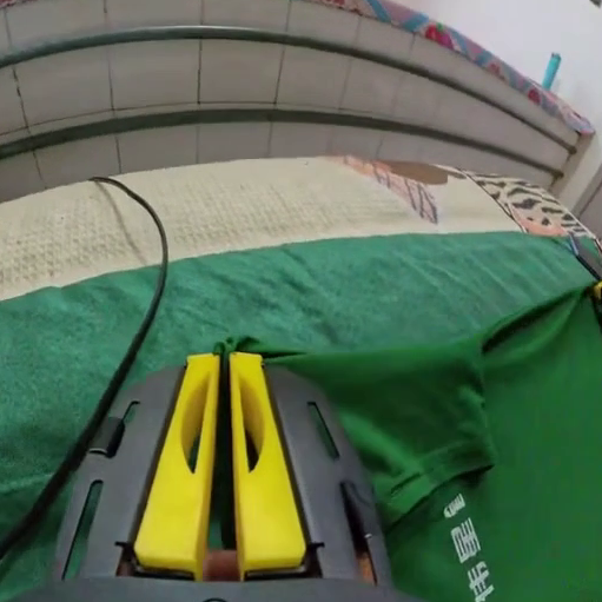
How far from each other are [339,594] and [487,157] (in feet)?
6.827

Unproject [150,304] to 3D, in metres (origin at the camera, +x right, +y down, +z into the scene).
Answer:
(-0.128, 0.000, 0.264)

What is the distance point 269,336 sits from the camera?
10.92 inches

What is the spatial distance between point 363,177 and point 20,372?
1.922 feet

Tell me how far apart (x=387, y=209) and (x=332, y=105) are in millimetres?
774

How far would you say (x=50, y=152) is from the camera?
733mm

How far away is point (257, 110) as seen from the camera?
3.191 feet

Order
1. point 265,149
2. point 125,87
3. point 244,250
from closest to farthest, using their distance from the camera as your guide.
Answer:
point 244,250
point 125,87
point 265,149

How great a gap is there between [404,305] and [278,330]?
0.145 metres

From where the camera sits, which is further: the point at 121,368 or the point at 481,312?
the point at 481,312

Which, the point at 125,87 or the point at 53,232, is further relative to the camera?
the point at 125,87

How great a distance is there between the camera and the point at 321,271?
34.8 centimetres

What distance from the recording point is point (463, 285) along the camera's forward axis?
0.408 meters

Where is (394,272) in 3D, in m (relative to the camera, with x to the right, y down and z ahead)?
(0.107, -0.034, 0.381)

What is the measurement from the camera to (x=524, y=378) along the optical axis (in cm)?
35.4

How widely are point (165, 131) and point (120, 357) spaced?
0.901 metres

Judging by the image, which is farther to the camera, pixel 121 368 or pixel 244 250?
pixel 244 250

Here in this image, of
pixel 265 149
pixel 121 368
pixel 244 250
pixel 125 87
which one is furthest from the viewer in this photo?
pixel 265 149

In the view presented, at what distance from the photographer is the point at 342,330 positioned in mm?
301

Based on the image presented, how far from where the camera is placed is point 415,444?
0.252 m

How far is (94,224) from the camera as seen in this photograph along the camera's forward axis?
13.67 inches

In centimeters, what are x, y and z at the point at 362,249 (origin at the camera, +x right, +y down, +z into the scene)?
(7.4, -6.2, 39.9)

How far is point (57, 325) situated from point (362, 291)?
0.958 feet
